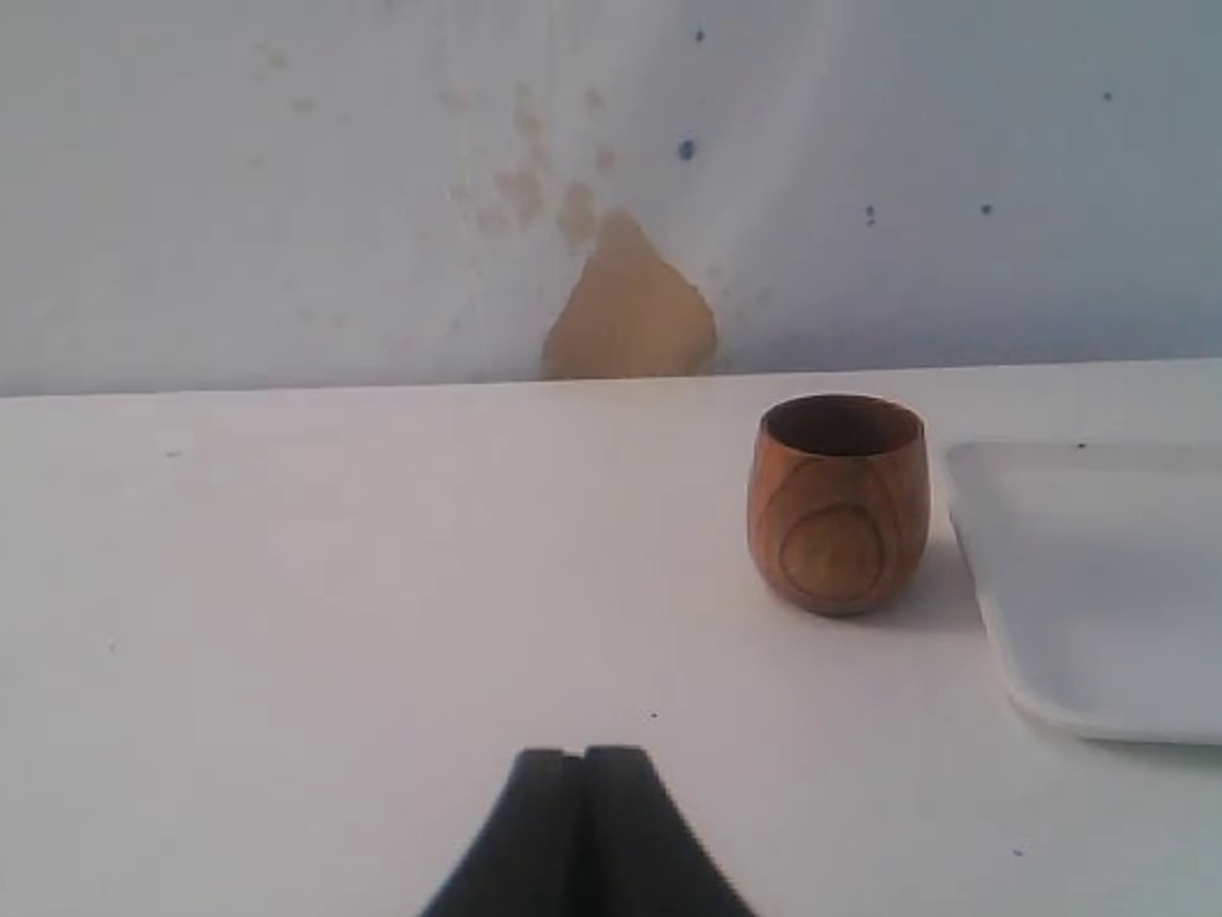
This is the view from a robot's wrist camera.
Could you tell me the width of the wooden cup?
My estimate is 7 cm.

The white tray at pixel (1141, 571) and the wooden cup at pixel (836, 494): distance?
That's roughly 15 cm.

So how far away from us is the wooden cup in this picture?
The camera is 45 cm from the wooden cup.

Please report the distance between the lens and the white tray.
About 50 cm.

